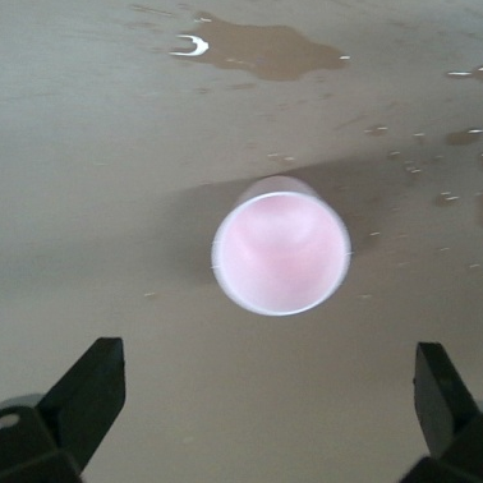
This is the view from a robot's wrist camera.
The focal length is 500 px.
Operator: How far must you still advance to be level with the cup? Report lengths in inches.
Robot: 8.1
